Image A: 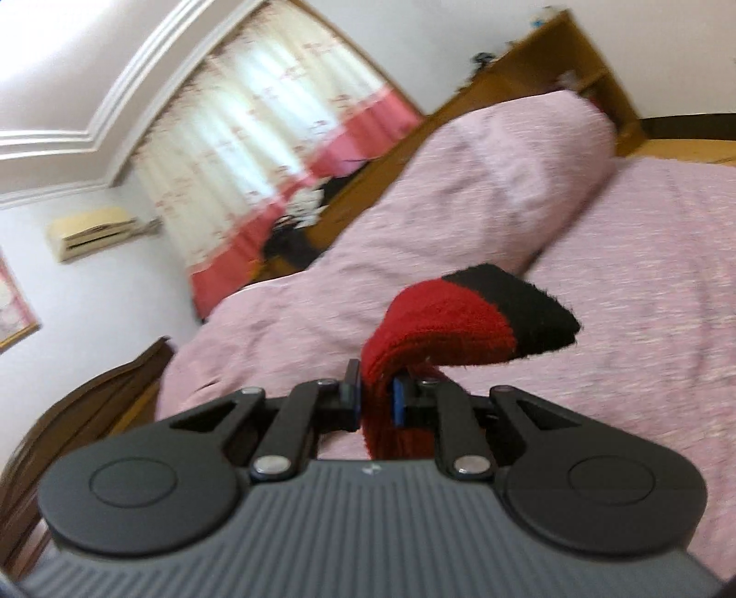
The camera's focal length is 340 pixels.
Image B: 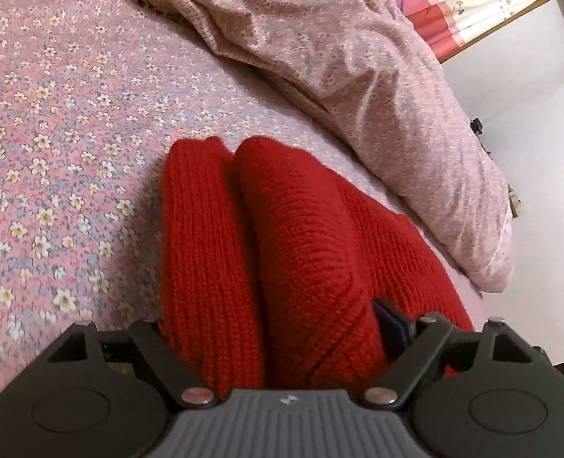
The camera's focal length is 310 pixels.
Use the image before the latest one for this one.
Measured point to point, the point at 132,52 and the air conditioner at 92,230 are 1.35 m apart.
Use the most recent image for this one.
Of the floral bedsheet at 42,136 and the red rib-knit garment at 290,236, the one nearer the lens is the red rib-knit garment.
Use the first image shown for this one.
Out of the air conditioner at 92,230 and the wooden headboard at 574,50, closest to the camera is the wooden headboard.
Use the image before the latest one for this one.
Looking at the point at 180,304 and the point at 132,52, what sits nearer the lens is the point at 132,52.
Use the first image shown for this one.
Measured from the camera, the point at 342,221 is 2.26 m away.
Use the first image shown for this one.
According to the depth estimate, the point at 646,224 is 0.32 m from the camera.
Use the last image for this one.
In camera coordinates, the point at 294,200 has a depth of 0.13 m.
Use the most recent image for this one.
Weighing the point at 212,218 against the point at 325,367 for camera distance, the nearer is the point at 325,367.
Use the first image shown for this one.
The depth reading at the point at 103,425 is 1.25 m.
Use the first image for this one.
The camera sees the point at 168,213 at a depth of 2.51 m.
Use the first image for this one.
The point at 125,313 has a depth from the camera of 1.92 m.
